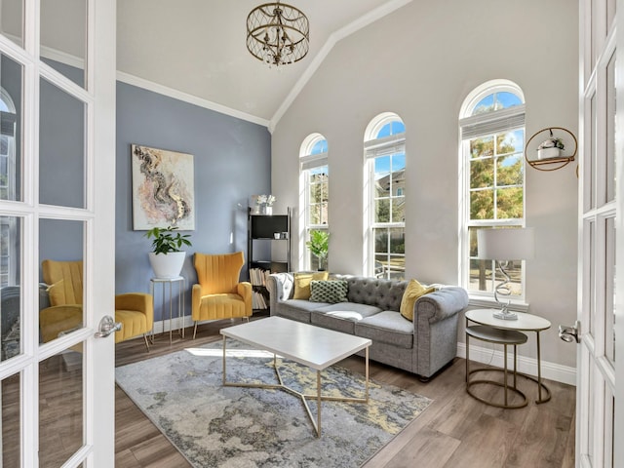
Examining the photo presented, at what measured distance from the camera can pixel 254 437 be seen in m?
2.10

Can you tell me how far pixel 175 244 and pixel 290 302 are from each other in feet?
5.52

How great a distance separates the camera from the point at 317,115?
195 inches

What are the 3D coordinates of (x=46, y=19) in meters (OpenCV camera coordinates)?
(-0.62, -0.50, 0.77)

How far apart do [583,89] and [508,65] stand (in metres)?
2.67

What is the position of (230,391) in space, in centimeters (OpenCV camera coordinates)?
(-67, 129, 269)

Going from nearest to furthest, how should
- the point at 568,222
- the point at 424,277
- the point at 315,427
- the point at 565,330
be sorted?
the point at 565,330 < the point at 315,427 < the point at 568,222 < the point at 424,277

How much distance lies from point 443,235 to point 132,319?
11.2ft

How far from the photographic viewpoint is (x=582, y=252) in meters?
1.02

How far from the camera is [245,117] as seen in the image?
525 cm

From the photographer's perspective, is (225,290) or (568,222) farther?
(225,290)

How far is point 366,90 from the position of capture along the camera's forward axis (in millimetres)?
4312

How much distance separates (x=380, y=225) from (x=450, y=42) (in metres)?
2.18

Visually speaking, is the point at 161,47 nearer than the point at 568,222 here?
No

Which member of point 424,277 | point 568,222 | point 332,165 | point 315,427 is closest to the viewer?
point 315,427

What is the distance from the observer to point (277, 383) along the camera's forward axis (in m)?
2.82

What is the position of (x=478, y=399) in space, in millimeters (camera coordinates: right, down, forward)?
(1304, 1297, 2580)

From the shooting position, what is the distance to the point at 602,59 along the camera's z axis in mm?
812

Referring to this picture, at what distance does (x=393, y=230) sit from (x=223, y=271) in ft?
8.07

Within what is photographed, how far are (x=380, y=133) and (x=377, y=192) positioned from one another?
0.78 metres

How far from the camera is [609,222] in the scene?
0.78 metres

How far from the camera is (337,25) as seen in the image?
173 inches

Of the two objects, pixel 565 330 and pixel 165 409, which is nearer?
pixel 565 330
